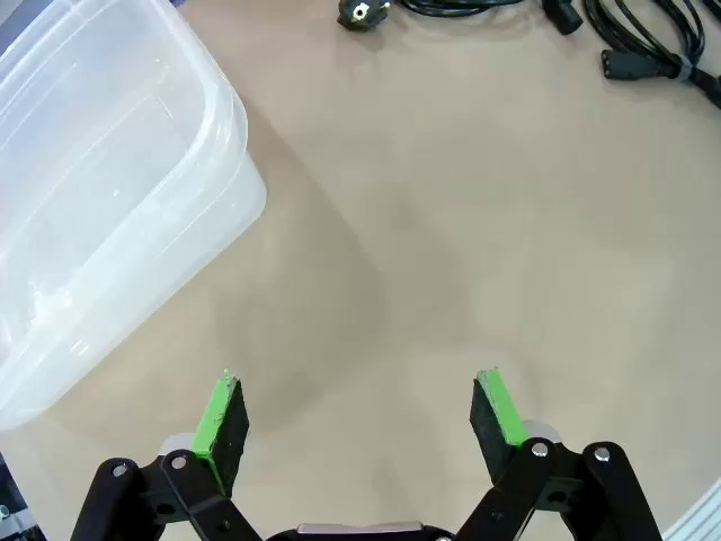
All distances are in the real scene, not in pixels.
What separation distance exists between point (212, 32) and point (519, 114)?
9.96 inches

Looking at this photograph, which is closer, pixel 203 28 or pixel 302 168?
pixel 302 168

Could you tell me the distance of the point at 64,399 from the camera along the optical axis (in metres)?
0.264

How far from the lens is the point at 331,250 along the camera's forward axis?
25.2 centimetres

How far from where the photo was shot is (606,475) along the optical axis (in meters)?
0.081

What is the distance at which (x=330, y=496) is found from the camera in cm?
23.6

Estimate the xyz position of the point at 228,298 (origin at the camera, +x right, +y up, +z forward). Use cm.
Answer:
(-8.5, -1.3, 25.6)

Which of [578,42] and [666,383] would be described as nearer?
[666,383]

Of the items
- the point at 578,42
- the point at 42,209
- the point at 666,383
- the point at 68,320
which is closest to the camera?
the point at 68,320

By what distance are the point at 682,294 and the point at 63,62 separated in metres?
0.470

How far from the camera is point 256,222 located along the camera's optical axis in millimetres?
259

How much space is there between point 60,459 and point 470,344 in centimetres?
34.7

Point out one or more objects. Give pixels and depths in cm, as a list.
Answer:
- bin (224,125): 15.1 cm

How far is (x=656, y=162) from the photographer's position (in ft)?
0.763

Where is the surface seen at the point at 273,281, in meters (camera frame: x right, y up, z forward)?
(-0.054, -0.002, 0.254)

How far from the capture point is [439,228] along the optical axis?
24.6 centimetres

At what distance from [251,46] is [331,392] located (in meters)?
0.261

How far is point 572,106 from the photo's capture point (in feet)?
0.799
